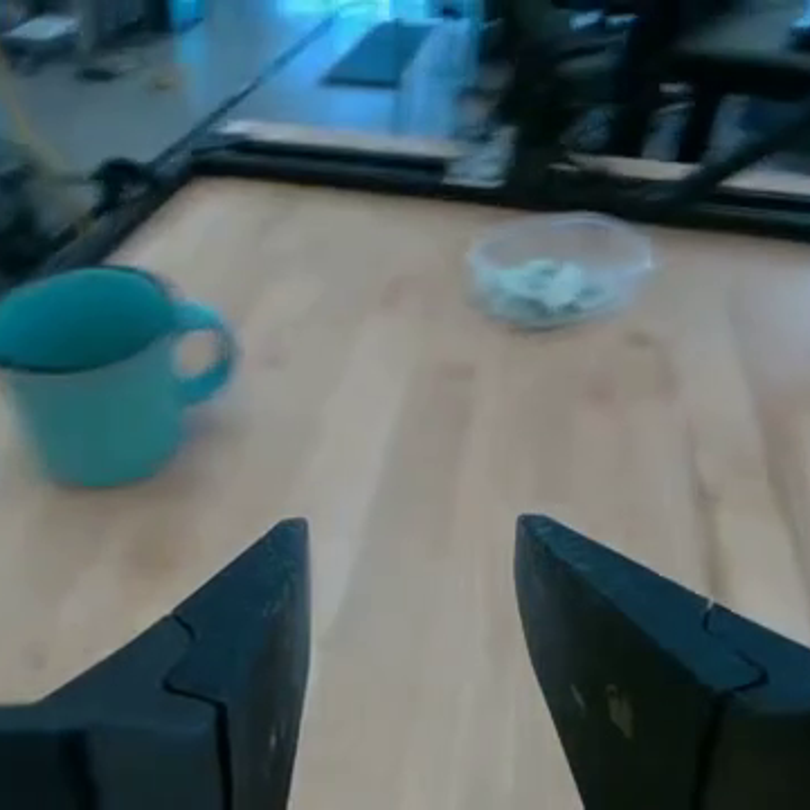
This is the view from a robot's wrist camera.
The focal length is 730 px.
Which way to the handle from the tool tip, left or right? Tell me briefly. From the hand's current position, the handle is to the left.
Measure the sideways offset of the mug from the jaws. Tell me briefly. Laterally, the mug lies away from the gripper tips by 17.5 cm left.
